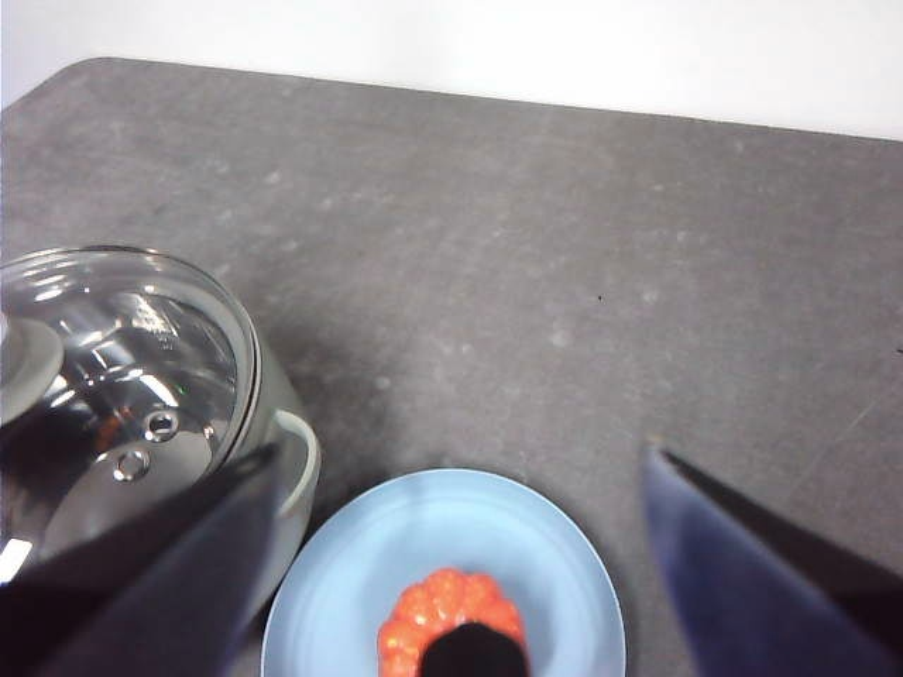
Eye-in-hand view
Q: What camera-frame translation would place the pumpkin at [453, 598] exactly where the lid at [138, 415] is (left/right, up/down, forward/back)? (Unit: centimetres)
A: Left by 21.8 centimetres; up by 8.2 centimetres; forward by 11.0 centimetres
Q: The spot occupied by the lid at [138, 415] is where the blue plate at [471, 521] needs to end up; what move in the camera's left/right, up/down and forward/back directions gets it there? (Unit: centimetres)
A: Left by 22.9 centimetres; up by 6.5 centimetres; forward by 3.0 centimetres
